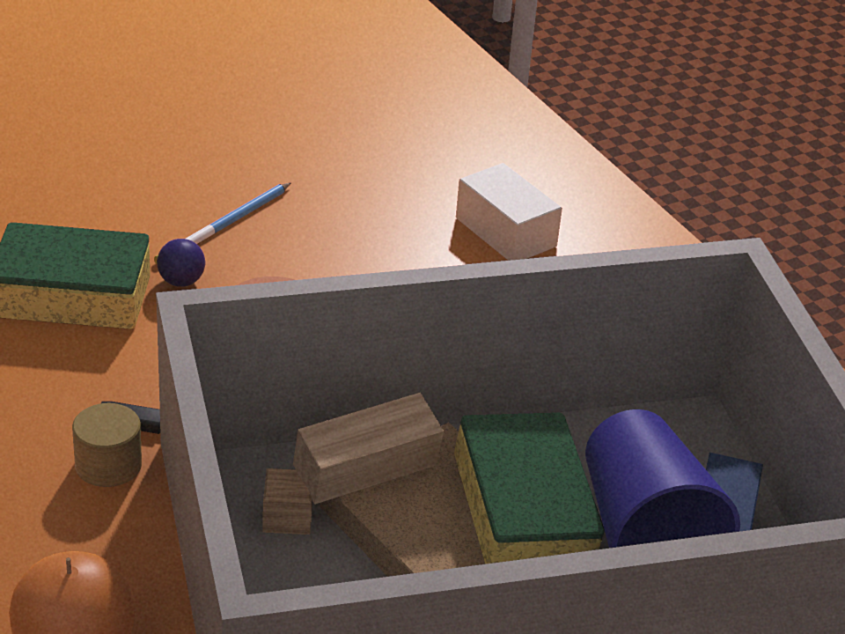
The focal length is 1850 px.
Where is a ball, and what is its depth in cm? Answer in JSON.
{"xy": [180, 262], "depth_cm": 126.5}
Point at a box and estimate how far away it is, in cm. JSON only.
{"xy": [508, 212], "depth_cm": 132.1}
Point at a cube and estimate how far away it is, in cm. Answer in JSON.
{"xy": [286, 503], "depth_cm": 108.4}
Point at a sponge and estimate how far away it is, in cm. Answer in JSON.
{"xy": [73, 275], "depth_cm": 123.1}
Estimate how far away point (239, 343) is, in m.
1.106
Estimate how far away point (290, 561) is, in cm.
108.4
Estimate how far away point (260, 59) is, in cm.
153.6
